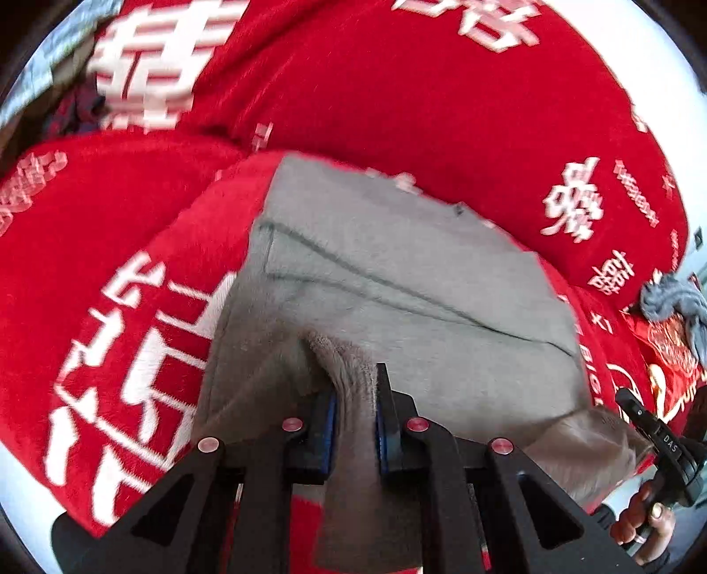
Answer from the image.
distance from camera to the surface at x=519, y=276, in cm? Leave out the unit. 32.3
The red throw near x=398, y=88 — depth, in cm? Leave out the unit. 30.1
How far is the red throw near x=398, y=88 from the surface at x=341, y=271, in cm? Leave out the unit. 30.5
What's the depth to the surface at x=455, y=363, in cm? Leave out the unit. 20.3
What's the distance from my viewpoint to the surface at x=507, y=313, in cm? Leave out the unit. 25.1
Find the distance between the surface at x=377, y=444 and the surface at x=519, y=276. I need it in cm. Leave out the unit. 33.7
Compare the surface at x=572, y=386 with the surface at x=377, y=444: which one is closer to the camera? surface at x=377, y=444
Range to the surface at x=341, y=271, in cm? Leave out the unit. 21.0
